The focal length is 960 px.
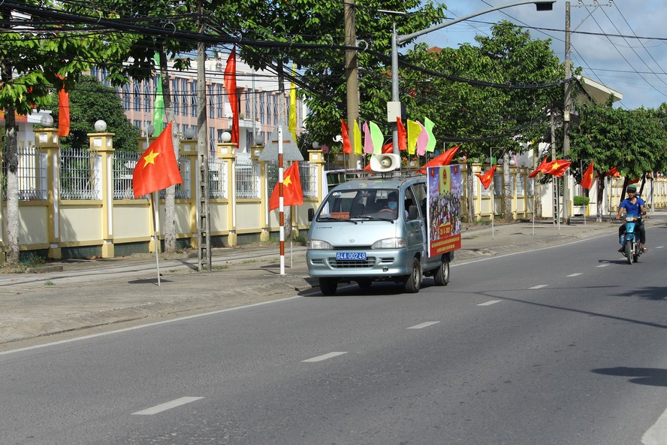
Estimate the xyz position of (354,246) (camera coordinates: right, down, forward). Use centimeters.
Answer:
(35, 41, 1612)

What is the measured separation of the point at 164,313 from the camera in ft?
47.0

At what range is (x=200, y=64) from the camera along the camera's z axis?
22.2 metres

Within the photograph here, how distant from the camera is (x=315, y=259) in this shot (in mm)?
16344

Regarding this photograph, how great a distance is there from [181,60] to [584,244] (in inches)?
620

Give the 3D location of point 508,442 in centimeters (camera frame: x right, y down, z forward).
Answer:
(111, 139, 606)

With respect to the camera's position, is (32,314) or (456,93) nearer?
(32,314)

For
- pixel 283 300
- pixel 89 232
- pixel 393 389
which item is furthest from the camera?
pixel 89 232

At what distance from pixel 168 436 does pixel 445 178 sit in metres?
12.7

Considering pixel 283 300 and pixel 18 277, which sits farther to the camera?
pixel 18 277

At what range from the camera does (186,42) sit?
24.5 metres

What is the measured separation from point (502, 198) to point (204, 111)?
38.2 meters

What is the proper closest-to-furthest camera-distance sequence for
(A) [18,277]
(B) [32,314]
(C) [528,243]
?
1. (B) [32,314]
2. (A) [18,277]
3. (C) [528,243]

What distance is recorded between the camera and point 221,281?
18.4 m

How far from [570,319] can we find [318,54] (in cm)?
2355

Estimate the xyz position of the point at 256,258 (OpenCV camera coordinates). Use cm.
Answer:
(-214, 99, 2658)

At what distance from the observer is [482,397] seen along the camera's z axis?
7488 mm

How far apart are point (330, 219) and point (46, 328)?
5.91m

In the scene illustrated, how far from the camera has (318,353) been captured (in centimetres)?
994

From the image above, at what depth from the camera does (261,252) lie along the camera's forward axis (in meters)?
29.3

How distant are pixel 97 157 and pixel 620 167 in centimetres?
3704

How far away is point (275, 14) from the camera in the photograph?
110 ft

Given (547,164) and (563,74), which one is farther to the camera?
(563,74)
